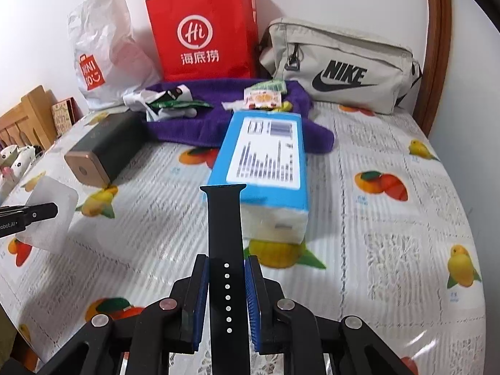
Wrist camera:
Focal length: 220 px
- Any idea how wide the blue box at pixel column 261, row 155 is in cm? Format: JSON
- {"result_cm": 8}
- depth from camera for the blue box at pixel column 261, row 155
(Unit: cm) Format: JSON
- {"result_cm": 21}
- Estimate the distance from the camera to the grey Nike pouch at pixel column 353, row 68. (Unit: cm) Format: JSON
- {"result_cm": 33}
